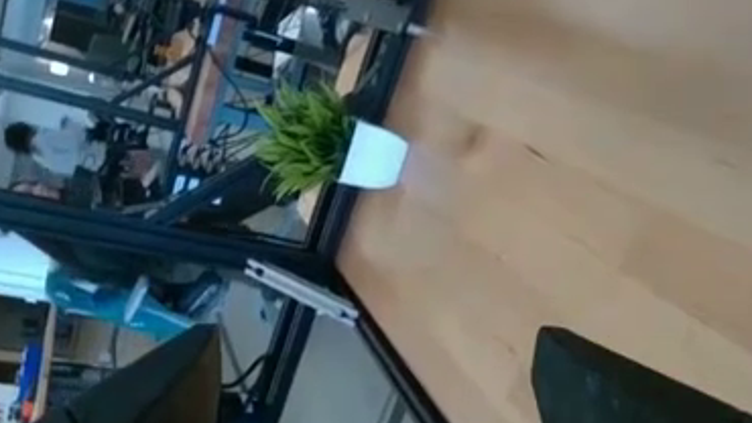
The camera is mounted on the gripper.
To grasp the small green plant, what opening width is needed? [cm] 10.4 centimeters.
